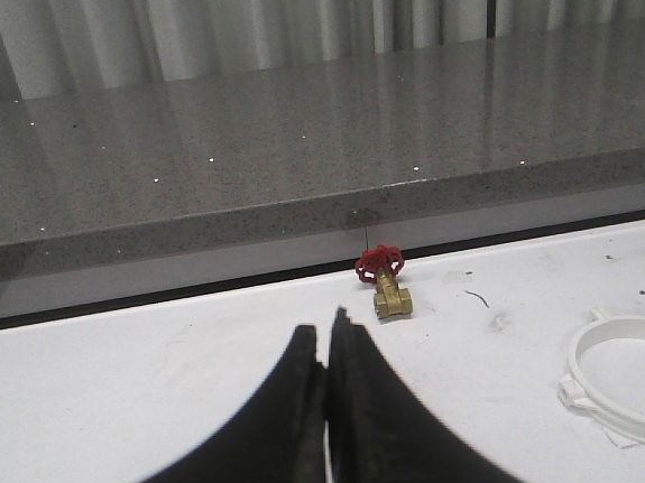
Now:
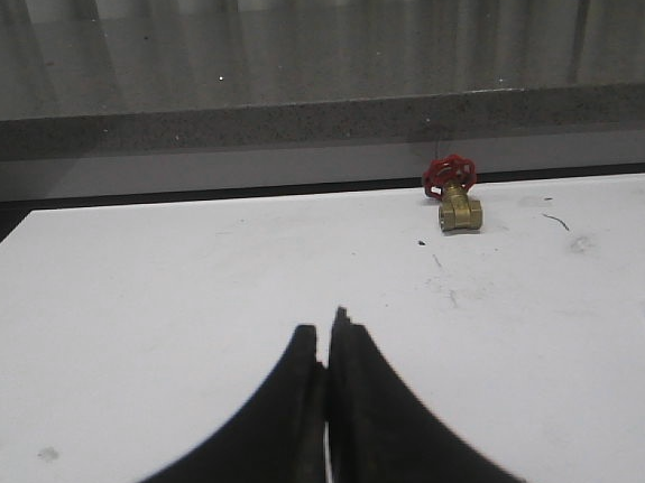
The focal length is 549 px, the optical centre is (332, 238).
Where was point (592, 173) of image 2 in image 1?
[506, 240]
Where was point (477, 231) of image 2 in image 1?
[409, 316]
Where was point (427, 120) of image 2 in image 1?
[355, 212]
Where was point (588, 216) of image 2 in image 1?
[504, 290]
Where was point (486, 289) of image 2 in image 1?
[420, 382]
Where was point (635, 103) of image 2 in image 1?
[534, 181]
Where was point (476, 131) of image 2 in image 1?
[399, 217]
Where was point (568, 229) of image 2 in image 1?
[487, 305]
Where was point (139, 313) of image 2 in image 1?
[100, 447]
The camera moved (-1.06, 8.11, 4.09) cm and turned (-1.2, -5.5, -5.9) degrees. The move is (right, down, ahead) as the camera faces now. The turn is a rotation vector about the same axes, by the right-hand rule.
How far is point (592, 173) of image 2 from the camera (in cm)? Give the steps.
Match in image 1: (506, 240)
Lens distortion: small
Corrected for the turn = (506, 240) rotated by (1.2, 5.5, 5.9) degrees = (565, 250)
Parallax in y = 250 - 173 = 77 px
Pixels from centre = 250 - 238 = 12 px
Depth = (focal length * move down - pixels from centre * move ahead) / parallax = (549 * 8.11 - 12 * 4.09) / 77 = (4452.39 - 49.08) / 77 = 4403.31 / 77 = 57.2 cm
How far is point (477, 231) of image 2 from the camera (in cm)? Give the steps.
Match in image 1: (409, 316)
Lens distortion: small
Corrected for the turn = (409, 316) rotated by (1.2, 5.5, 5.9) degrees = (455, 316)
Parallax in y = 316 - 231 = 85 px
Pixels from centre = 316 - 238 = 78 px
Depth = (focal length * move down - pixels from centre * move ahead) / parallax = (549 * 8.11 - 78 * 4.09) / 85 = (4452.39 - 319.02) / 85 = 4133.37 / 85 = 48.6 cm
